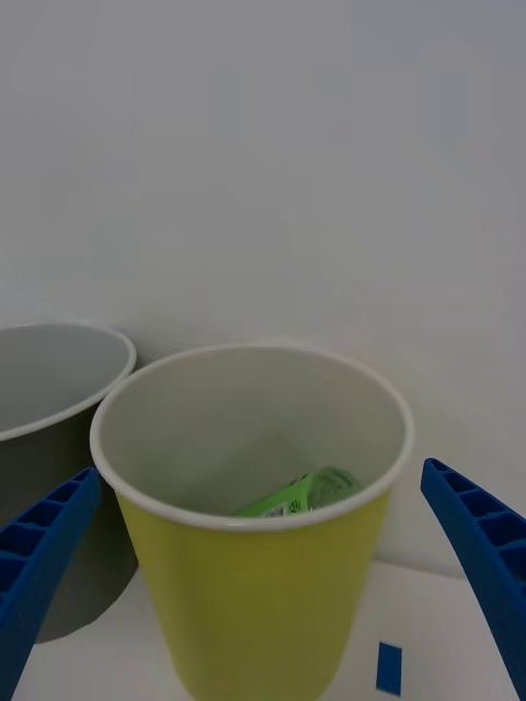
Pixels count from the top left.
the light green bin located at 252,592 depth from viewpoint - 0.232 metres
the spot at pixel 345,190 distance to camera - 0.321 metres
closer to viewer the spot at pixel 48,88 vs the spot at pixel 355,135 - the spot at pixel 355,135
more distant: the spot at pixel 143,405 or the spot at pixel 397,494 - the spot at pixel 397,494
the spot at pixel 94,553 depth from viewpoint - 0.353 metres
